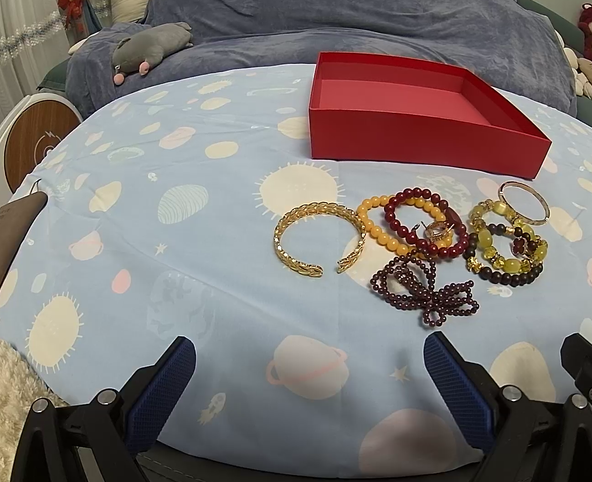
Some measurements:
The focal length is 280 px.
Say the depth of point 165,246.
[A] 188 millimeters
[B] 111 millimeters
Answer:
[A] 188 millimeters
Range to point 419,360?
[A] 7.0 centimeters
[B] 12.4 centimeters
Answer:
[B] 12.4 centimeters
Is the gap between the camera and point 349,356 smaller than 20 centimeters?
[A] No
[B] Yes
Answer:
[B] Yes
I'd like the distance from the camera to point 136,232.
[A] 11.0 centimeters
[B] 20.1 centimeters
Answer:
[B] 20.1 centimeters
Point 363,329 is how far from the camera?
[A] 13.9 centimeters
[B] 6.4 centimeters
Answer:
[A] 13.9 centimeters
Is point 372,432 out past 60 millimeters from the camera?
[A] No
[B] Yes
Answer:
[B] Yes
